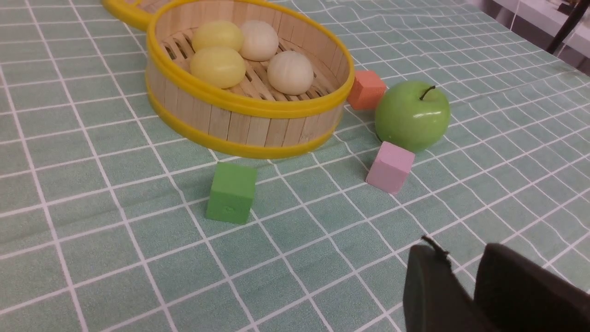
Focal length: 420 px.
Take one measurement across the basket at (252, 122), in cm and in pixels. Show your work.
Physical size ≈ 20.9 cm
Edges: (145, 79), (353, 79)
Size in pixels = 353 - 145 = 208 px
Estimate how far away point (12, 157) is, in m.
0.337
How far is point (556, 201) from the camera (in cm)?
48.2
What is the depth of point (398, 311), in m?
0.322
